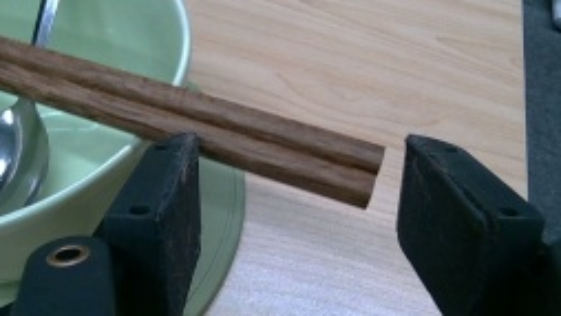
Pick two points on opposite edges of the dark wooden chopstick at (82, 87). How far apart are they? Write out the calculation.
Physical size ~ 1.2 cm
Opposite edges: (74, 114), (91, 61)
Size in the image = sqrt((91 - 74)**2 + (114 - 61)**2) = 56 px
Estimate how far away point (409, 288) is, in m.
0.168
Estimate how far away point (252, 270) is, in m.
0.167
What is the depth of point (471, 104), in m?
0.226
